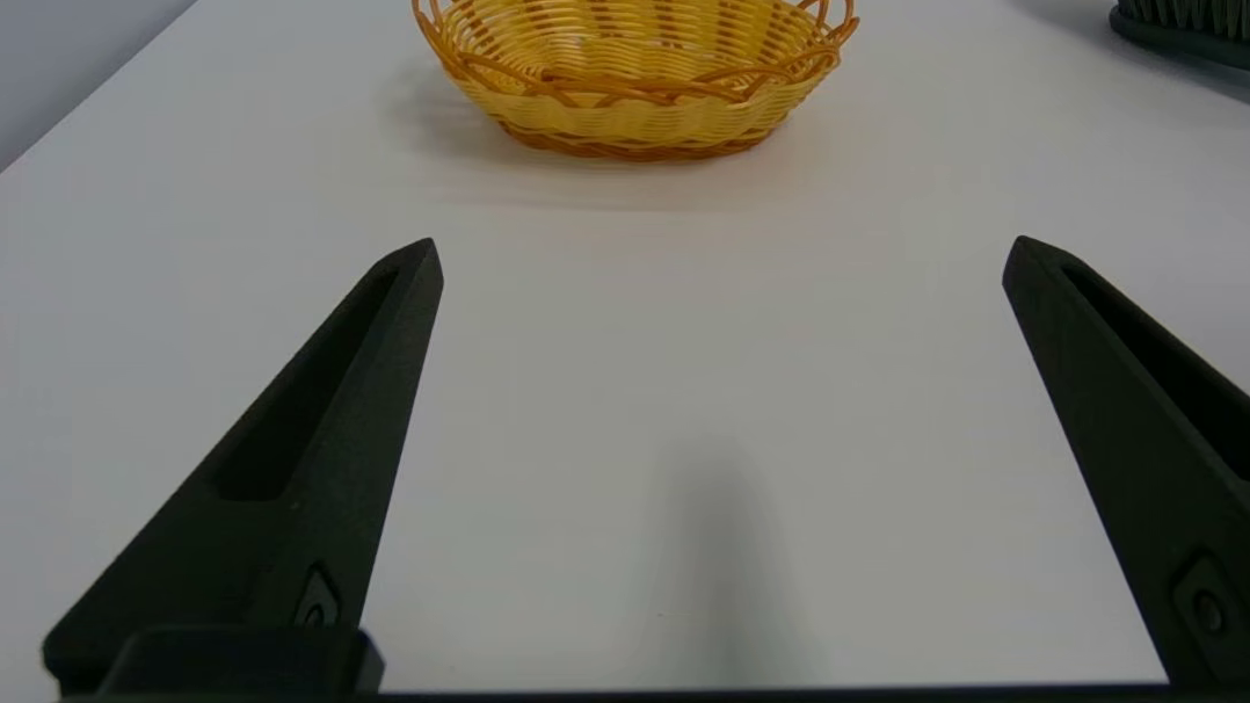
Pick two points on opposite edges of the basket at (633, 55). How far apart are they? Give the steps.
Physical span ≈ 16.2 cm
Opposite edges: (433, 51), (841, 51)
Span in the image = 841 - 433 = 408 px
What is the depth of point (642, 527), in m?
0.195
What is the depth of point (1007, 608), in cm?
18.0
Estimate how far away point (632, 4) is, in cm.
35.5
